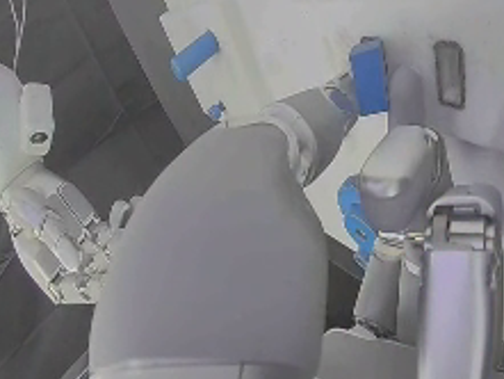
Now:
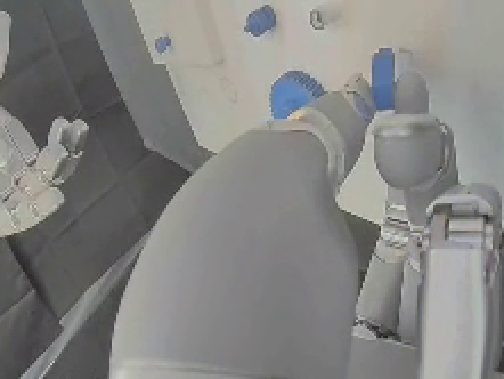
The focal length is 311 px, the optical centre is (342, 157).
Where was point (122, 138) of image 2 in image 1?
[164, 136]
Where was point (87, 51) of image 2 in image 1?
[126, 57]
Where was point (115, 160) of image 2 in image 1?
[158, 159]
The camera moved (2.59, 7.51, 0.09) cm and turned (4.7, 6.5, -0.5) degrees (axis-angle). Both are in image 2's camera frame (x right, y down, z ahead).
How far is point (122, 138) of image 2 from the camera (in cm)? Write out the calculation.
Same point in image 1: (164, 136)
Lens distortion: too large to triangulate
Depth by eye ≈ 103.2 cm
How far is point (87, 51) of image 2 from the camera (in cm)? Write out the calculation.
Same point in image 1: (126, 57)
Lens distortion: too large to triangulate
Depth by eye ≈ 81.7 cm
